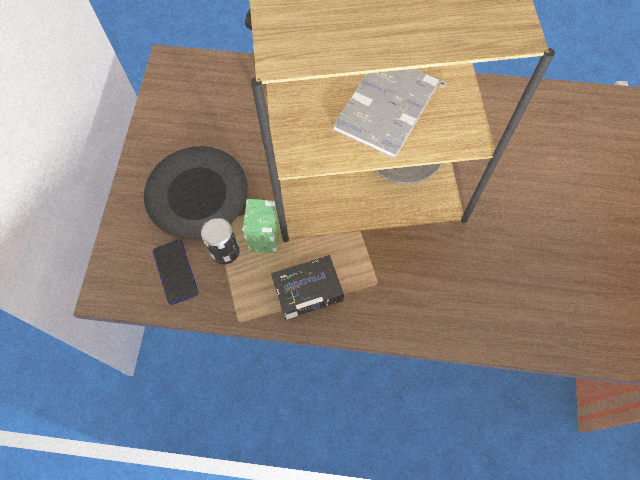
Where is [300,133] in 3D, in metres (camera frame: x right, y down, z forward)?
(-0.038, -0.207, 1.125)

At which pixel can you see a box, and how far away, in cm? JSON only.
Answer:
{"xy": [307, 287], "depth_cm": 125.4}

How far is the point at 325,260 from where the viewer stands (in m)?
1.278

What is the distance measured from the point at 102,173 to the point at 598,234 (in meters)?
1.327

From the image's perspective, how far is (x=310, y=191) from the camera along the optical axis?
1398 millimetres

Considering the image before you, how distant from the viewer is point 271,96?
45.64 inches

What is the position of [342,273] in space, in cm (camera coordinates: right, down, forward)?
(5.1, 7.7, 132.2)

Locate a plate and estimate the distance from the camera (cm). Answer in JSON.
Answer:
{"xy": [194, 190], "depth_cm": 140.6}

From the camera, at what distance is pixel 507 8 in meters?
0.866

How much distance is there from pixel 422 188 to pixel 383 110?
1.059 ft

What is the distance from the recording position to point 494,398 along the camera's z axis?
6.657ft

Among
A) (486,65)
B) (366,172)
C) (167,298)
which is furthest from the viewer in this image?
(486,65)

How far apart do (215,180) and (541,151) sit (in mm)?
811

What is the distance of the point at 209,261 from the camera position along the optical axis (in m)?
1.340

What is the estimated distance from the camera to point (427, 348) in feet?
4.112

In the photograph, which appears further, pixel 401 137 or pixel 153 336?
pixel 153 336

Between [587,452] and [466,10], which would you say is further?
[587,452]

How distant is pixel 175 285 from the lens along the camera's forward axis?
1.310m

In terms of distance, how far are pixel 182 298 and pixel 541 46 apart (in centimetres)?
88.2
